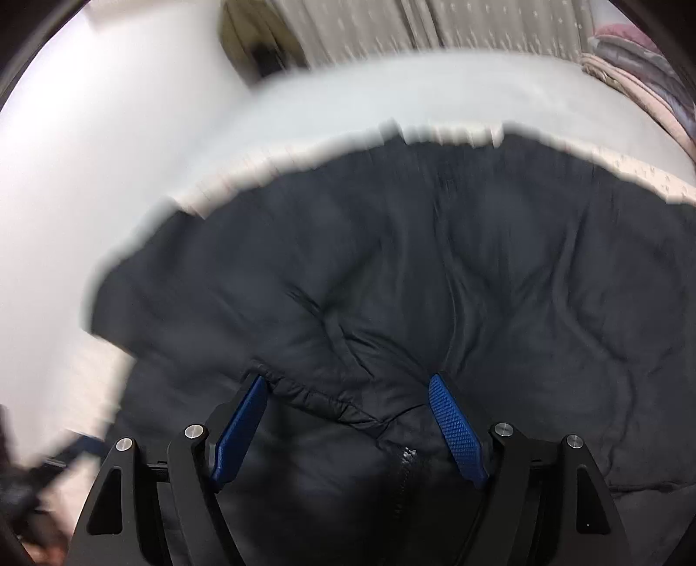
Next: the spot at pixel (313,396) or the spot at pixel (196,268), which is closer to the camera?
=> The spot at pixel (313,396).
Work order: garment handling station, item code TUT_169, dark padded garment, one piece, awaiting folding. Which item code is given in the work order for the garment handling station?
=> The item code given is TUT_169.
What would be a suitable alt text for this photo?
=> A gripper with two fingers reaches over a dark garment spread out on a pale surface.
Does the spot at pixel (332,508) fall at a range of less than 50 millimeters from the camera? Write 1 for yes and 0 for no.
=> 0
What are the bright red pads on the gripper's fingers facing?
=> The pads are blue, not red; they face each other.
please estimate depth for the jacket at pixel (435,270)
=> Around 130 millimeters.
Quick one: depth of the spot at pixel (508,281)?
=> Around 118 millimeters.
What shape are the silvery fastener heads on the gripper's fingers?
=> Round
